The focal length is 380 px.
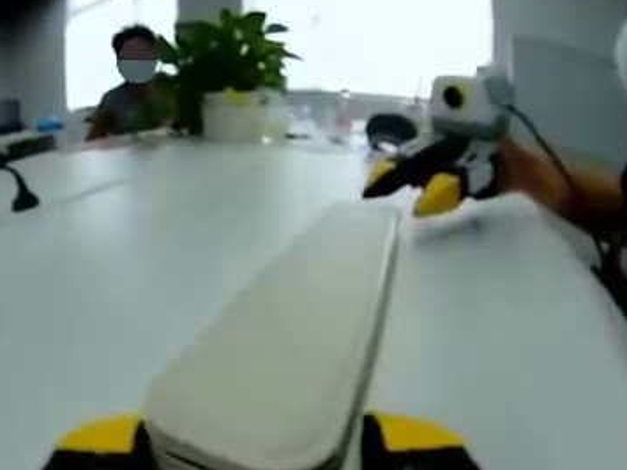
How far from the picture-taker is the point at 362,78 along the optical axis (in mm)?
2535

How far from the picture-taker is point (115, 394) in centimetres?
12.3

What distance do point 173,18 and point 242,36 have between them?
8.806 ft

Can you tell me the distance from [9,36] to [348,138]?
5.461m

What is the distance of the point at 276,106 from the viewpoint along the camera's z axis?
937 millimetres

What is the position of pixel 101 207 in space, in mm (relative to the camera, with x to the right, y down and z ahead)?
(-230, -33, 357)

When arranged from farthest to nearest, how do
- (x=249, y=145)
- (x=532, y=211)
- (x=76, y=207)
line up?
(x=249, y=145)
(x=532, y=211)
(x=76, y=207)

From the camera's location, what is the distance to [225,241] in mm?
282

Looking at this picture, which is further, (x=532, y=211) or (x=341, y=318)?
(x=532, y=211)

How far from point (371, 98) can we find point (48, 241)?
2.587m

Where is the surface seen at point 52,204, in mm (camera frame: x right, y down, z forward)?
(-314, -43, 367)

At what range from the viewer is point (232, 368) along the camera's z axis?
10.8 centimetres

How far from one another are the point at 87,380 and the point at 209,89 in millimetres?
937

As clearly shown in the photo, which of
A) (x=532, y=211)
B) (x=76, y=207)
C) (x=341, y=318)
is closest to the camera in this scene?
(x=341, y=318)

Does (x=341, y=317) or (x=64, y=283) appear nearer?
(x=341, y=317)

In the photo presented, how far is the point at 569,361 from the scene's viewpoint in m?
0.157

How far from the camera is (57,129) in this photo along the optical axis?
2.819 m

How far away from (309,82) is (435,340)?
276.2 cm

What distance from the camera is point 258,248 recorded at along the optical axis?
0.274 metres

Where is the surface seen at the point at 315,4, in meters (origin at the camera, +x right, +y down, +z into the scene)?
(0.070, -1.759, 2.441)

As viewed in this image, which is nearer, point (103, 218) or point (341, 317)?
point (341, 317)

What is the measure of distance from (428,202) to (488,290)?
3.39 inches

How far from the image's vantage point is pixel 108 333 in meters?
0.160
